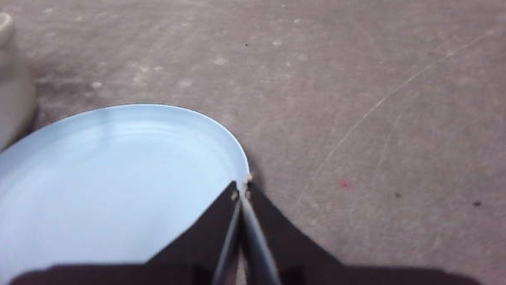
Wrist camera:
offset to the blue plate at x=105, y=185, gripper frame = left by 0.106 m, then down by 0.086 m, then forward by 0.144 m
